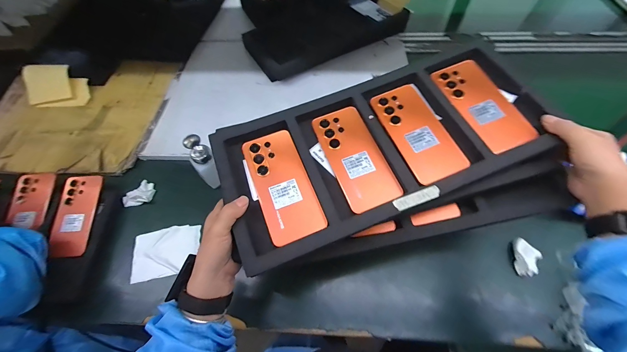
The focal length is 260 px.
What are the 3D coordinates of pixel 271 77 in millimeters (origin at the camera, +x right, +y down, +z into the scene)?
(-121, -280, 750)

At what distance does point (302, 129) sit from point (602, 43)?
1088mm

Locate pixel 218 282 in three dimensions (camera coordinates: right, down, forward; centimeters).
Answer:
(-12.3, 13.9, 34.4)

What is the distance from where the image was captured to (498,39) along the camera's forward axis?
34.10 inches

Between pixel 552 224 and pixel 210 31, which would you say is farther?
pixel 210 31

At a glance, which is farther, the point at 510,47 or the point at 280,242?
the point at 510,47

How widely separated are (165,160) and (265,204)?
1.277ft

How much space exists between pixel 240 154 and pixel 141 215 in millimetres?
334

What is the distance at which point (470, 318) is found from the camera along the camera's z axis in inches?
18.80

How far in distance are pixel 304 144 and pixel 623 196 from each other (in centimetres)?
38.9

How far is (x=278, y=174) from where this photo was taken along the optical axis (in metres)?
0.385

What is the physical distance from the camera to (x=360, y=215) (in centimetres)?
34.4

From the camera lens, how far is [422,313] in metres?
0.466

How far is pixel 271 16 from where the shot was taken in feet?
2.672

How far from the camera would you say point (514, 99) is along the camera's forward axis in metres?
0.410

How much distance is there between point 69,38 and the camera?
0.763 meters

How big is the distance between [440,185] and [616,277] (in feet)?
0.601

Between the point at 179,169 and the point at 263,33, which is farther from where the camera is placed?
the point at 263,33

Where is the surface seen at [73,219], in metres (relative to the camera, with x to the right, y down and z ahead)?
(-0.479, 0.087, 0.526)

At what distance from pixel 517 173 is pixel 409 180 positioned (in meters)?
0.157

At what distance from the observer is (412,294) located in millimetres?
480

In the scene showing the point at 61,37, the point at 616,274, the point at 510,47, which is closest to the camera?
the point at 616,274

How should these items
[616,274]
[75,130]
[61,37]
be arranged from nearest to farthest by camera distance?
[616,274], [75,130], [61,37]
